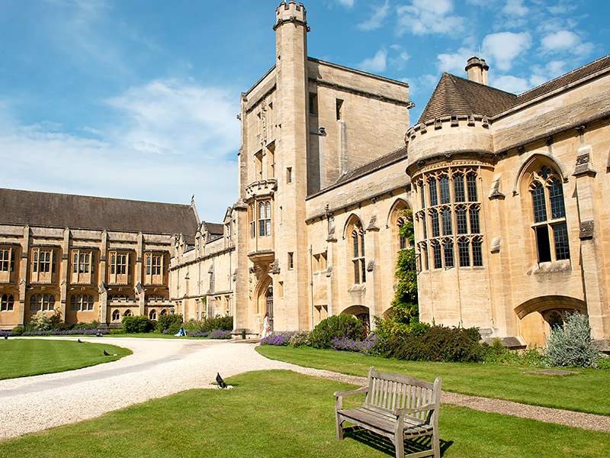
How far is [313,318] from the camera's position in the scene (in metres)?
29.2

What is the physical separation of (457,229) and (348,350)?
7.06 m

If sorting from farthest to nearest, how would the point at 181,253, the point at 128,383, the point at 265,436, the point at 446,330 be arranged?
the point at 181,253, the point at 446,330, the point at 128,383, the point at 265,436

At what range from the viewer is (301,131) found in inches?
1204

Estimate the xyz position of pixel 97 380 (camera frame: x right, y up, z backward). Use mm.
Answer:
(-5724, -4170, -14055)

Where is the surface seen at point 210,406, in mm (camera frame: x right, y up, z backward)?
(-1801, -3391, -9758)

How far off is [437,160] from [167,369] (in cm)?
1190

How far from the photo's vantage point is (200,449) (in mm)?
6992

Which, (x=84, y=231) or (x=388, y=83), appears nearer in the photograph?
(x=388, y=83)

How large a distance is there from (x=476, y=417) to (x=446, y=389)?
2.59 m

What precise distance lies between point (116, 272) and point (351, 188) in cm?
4381

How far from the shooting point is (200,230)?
2098 inches

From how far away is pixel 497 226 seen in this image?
18.0m

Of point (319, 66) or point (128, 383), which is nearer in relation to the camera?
point (128, 383)

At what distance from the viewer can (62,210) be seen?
62125mm

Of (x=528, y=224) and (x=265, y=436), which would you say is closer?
(x=265, y=436)

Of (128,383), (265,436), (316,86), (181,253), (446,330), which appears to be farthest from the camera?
(181,253)

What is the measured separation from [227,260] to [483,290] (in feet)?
95.2

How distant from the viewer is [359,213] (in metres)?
25.8

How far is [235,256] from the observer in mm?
39062

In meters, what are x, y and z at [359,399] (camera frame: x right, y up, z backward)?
(1.10, -3.45, -10.34)

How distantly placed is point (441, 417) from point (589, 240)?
911 centimetres

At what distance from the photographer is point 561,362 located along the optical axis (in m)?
14.0
